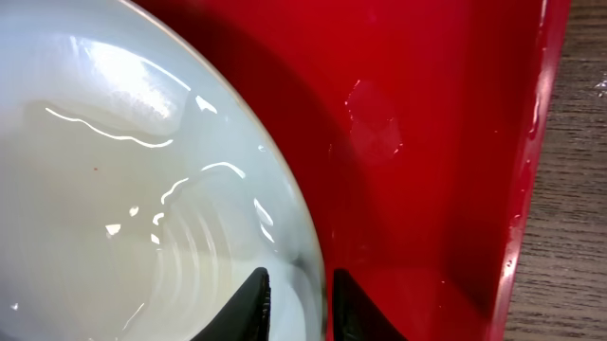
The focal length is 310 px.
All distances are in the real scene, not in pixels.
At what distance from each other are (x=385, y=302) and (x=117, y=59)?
117mm

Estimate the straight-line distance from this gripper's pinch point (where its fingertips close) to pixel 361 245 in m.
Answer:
0.024

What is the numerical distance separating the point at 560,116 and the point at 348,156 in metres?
0.059

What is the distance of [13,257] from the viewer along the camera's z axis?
118mm

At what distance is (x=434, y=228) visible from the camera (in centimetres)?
9.7

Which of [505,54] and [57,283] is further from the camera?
[57,283]

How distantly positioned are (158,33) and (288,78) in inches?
1.49

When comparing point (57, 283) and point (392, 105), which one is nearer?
point (392, 105)

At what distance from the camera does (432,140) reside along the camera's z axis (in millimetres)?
89

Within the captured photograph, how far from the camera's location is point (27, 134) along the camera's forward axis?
102 mm

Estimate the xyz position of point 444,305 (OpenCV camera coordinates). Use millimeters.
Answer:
(49, 46, 104)

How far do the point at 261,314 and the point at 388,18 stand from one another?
0.277 feet

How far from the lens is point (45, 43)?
0.091m

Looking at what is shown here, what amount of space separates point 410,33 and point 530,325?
0.105 m

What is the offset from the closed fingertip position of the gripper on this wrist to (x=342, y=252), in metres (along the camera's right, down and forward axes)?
(0.015, -0.007, 0.010)

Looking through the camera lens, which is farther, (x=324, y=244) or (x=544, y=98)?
(x=324, y=244)

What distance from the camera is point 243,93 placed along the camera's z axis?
94 mm

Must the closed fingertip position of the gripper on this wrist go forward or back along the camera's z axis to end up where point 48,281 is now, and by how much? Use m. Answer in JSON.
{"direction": "forward", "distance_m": 0.023}

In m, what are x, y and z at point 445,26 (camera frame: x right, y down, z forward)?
(0.038, -0.038, 0.080)

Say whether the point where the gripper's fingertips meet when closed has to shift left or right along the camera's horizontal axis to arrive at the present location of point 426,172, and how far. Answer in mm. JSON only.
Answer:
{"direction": "right", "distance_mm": 38}

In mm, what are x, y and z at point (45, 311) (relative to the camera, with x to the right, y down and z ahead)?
(-101, 56, 121)

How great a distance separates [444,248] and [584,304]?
0.162 ft

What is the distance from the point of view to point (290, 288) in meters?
0.099

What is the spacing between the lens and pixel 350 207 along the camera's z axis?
99 millimetres

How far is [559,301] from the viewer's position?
0.328 ft
